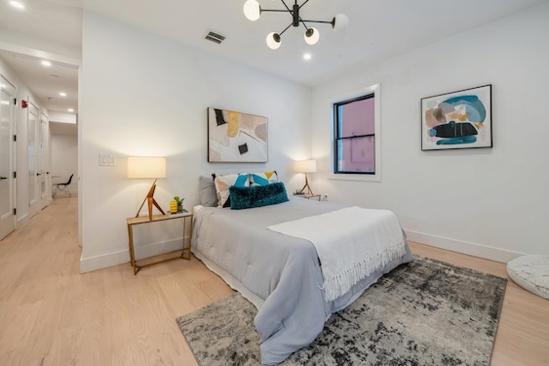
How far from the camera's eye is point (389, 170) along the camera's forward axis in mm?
3284

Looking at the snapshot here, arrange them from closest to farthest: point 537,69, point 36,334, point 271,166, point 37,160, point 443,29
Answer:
point 36,334, point 537,69, point 443,29, point 271,166, point 37,160

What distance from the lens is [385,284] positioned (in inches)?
80.4

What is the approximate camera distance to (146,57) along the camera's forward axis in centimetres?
271

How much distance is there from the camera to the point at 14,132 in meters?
3.94

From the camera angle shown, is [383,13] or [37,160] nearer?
[383,13]

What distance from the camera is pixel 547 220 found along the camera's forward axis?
2098 millimetres

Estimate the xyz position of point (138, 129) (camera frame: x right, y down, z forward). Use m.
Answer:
(-1.54, -0.62, 2.69)

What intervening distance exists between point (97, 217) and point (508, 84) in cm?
464

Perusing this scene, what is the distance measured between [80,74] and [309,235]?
3383mm

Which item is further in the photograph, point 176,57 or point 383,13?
point 176,57

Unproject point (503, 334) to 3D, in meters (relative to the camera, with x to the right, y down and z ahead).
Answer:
(1.51, 0.99, 1.40)

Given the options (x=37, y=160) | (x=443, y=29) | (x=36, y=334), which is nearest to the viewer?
(x=36, y=334)

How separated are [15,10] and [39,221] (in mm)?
3751

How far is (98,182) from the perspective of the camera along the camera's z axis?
253 centimetres

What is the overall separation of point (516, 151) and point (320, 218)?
2.25 metres

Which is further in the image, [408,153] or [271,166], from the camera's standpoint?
[271,166]

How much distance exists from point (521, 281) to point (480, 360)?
123 centimetres

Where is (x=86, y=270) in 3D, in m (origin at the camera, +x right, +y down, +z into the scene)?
(-1.90, 0.89, 2.47)

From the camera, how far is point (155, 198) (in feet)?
9.32

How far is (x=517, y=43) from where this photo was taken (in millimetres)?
2166

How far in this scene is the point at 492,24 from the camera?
229 cm

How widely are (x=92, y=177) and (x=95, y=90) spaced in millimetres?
900
